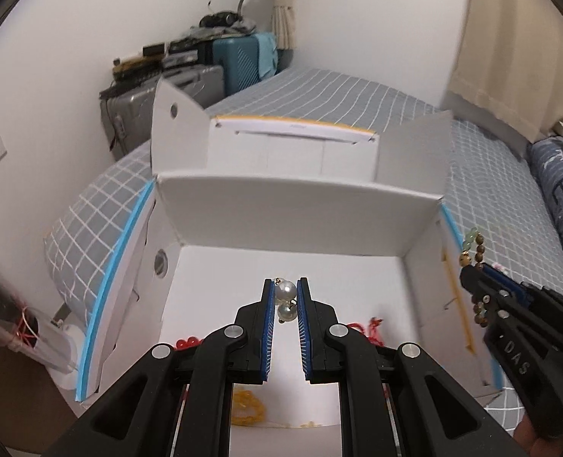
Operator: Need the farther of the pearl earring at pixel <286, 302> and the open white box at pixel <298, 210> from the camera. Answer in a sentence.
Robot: My answer is the open white box.
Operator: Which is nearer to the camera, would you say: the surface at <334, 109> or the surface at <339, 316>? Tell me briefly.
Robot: The surface at <339, 316>, it seems.
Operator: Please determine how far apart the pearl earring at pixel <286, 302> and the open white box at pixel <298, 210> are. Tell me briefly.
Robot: roughly 0.157 m
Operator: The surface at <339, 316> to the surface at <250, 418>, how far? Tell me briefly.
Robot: roughly 0.157 m
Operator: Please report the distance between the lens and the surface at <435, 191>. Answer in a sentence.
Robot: I'd estimate 0.250 m.
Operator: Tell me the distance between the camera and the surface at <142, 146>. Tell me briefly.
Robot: Somewhere near 0.494 m.
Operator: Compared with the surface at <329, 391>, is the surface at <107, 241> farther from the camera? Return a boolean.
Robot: true
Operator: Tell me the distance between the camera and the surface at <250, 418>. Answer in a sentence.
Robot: I'd estimate 0.179 m.
